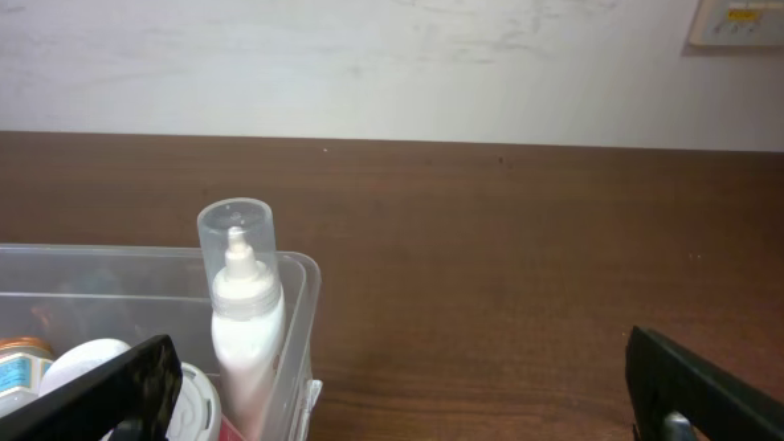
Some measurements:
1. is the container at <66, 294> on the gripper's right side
no
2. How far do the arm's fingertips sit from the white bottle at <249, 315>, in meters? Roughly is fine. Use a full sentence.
The white bottle at <249, 315> lies roughly 0.11 m from the fingertips.
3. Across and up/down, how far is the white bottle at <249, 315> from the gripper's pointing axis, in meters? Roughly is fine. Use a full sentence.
To center the white bottle at <249, 315> on the tool axis, the gripper moves 0.06 m to the left and 0.05 m down.
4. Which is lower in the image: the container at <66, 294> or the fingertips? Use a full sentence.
In the image, the fingertips appear lower than the container at <66, 294>.
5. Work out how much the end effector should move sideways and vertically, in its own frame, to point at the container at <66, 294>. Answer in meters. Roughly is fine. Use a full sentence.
In gripper coordinates, pointing the fingers straight at the container at <66, 294> calls for a shift of 0.19 m to the left and 0.08 m down.
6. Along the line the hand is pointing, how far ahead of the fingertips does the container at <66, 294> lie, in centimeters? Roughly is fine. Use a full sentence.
Depth-wise, along the approach, the container at <66, 294> lies in front of the fingers by 13 cm.
